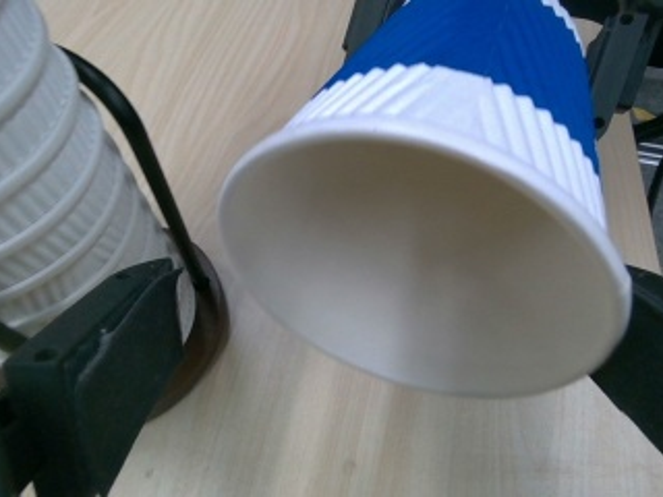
Along the camera's viewing axis, the surface at (x=162, y=450) is nineteen centimetres out.
Relative to the camera, the surface at (x=17, y=177) sits at a depth of ten centimetres.
The range from the camera to the surface at (x=349, y=44) is fourteen centimetres.
The surface at (x=63, y=197) sits deeper in the scene than the surface at (x=114, y=379), by five centimetres.
Subtracting the depth of the surface at (x=199, y=286) from that of the surface at (x=199, y=212) gives four centimetres.
